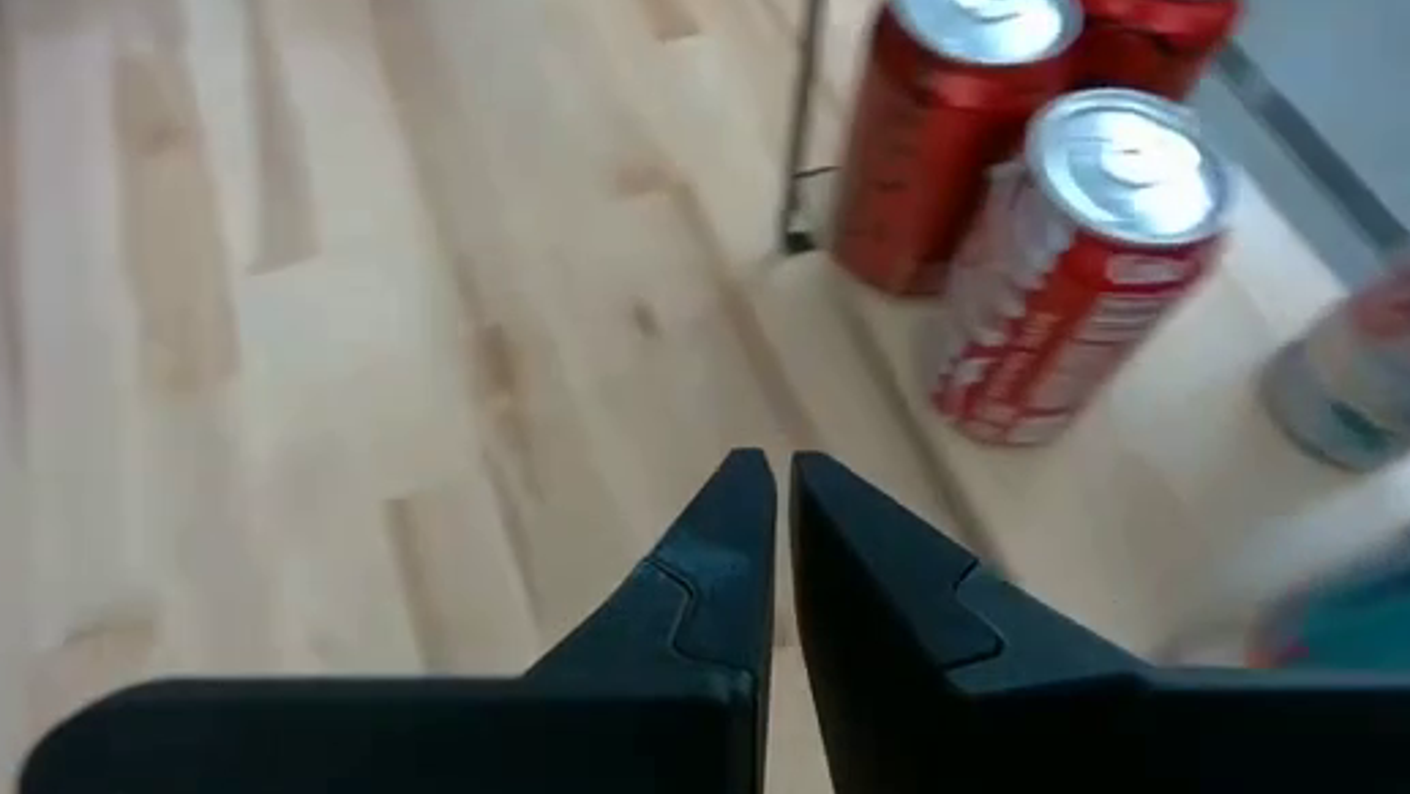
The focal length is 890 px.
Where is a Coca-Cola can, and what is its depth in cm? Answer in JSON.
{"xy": [1092, 244], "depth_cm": 22.8}
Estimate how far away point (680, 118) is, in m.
0.464
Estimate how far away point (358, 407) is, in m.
0.375
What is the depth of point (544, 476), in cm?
36.4
